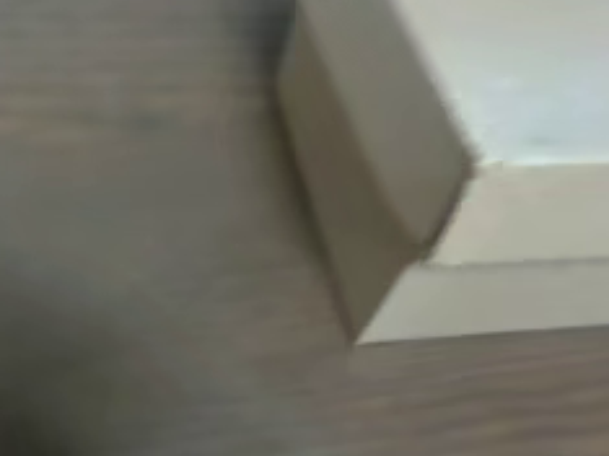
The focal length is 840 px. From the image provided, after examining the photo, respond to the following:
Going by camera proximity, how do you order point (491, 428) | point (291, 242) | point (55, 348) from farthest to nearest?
point (291, 242) → point (491, 428) → point (55, 348)

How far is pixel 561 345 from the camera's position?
34.0cm

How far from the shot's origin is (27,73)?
35.0 centimetres

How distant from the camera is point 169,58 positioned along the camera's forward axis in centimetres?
37.7

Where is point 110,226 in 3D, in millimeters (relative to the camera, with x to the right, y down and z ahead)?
(-75, 0, 315)

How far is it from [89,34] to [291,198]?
0.122 meters

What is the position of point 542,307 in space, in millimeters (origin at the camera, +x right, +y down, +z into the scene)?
(84, 28, 327)

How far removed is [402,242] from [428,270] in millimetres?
13

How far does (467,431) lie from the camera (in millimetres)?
307

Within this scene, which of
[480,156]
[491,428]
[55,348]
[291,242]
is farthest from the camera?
[291,242]

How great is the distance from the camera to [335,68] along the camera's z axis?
0.970 feet

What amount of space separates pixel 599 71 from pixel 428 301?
0.090 metres

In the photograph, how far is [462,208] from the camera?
0.240 metres

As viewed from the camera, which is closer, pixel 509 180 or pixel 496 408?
pixel 509 180

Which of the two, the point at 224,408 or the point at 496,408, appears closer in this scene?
the point at 224,408

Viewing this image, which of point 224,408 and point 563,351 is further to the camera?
point 563,351

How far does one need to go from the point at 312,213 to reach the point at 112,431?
0.406ft

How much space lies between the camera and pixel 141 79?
36.5 centimetres

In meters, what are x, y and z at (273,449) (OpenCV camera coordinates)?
(-0.011, 0.073, 0.282)

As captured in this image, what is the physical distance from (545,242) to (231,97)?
161 millimetres

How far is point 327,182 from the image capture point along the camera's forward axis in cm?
33.3

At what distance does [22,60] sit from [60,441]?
0.577 feet

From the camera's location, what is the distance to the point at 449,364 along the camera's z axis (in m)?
0.322
